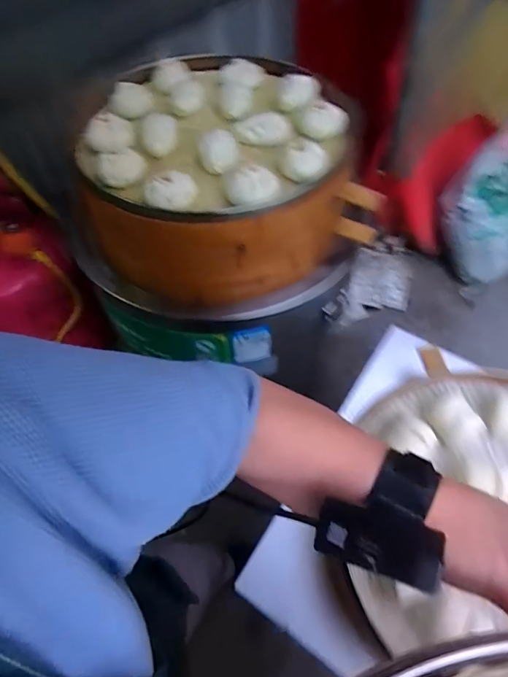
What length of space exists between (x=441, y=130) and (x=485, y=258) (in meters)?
0.503

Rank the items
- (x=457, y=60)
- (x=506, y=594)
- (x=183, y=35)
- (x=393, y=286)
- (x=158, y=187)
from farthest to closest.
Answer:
(x=393, y=286), (x=457, y=60), (x=183, y=35), (x=158, y=187), (x=506, y=594)

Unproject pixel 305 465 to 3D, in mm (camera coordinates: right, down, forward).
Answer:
(36, 88, 293)

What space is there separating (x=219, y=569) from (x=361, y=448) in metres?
0.984

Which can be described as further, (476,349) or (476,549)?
(476,349)

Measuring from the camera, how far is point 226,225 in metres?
0.626

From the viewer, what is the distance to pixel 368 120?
138.2cm

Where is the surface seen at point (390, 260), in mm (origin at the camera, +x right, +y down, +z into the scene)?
(564, -323, 1744)

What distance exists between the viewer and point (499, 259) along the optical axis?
159.8cm

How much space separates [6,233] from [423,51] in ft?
4.111

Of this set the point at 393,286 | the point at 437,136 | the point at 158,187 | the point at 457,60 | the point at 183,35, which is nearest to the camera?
the point at 158,187

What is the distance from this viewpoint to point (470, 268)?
5.322 feet

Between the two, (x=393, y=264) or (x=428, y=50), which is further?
(x=393, y=264)

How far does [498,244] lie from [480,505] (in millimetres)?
1602

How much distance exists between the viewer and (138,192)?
0.645 m

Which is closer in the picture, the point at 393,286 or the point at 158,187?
the point at 158,187

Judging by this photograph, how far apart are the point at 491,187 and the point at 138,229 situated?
1372 mm

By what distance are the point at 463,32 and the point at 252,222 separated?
3.590 feet

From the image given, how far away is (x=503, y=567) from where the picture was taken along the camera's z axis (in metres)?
0.248

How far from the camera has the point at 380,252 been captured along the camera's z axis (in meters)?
1.755

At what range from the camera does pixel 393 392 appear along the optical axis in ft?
2.436

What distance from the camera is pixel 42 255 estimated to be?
100.6 cm

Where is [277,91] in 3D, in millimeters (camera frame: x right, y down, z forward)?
(46, -475, 814)
